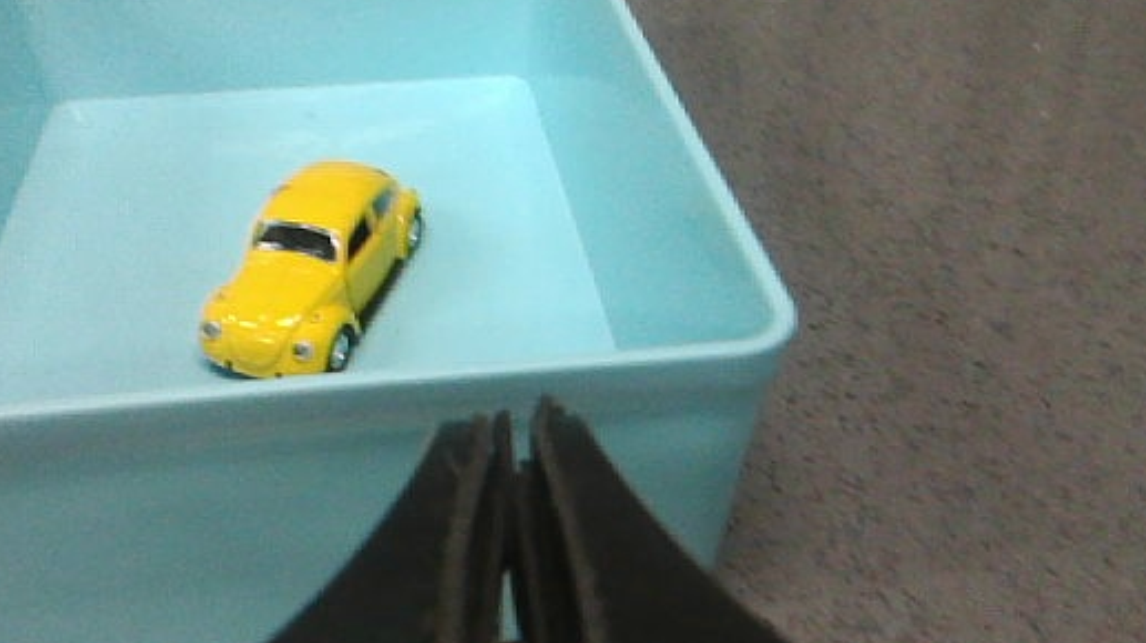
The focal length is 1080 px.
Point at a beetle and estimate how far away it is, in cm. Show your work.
Position in the image: (311, 267)
Endpoints: (251, 239), (368, 311)
Apparent span = √((368 - 251)² + (311 - 239)²) = 137 px
Actual span ≈ 4.6 cm
Distance = focal length × actual span / apparent span = 1080 × 4.6 / 137 = 36.3 cm
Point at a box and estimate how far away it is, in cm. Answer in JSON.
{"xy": [683, 231], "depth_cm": 28.9}
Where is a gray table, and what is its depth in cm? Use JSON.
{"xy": [994, 198], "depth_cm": 45.1}
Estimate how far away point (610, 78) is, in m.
0.361
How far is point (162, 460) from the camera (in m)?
0.218
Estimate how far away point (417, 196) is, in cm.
44.7
